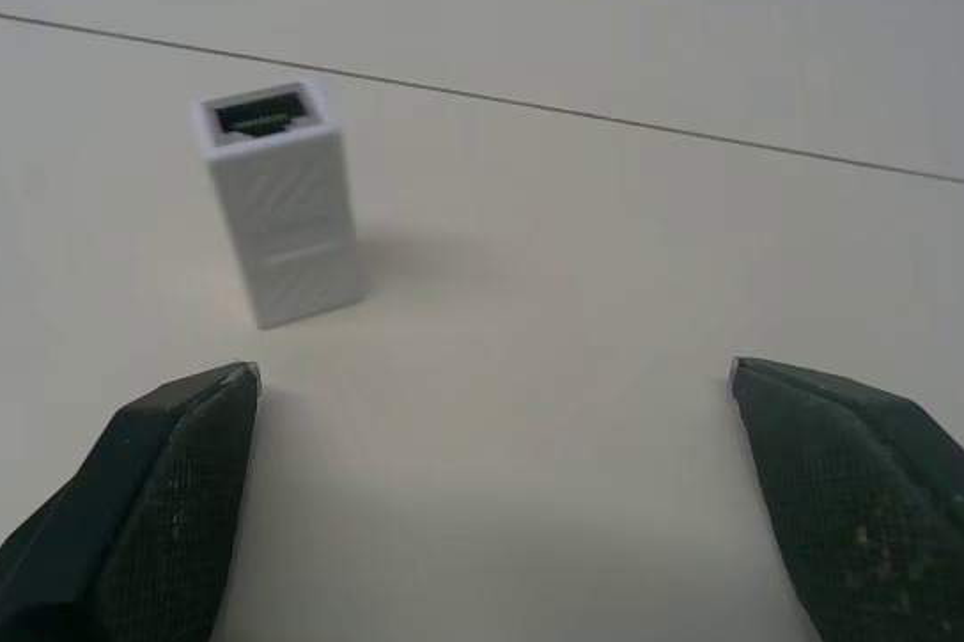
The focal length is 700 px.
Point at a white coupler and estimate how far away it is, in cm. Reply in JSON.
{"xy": [280, 204], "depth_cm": 9.5}
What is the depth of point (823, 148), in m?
0.142
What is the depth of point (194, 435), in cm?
7.4
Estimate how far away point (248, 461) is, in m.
0.098
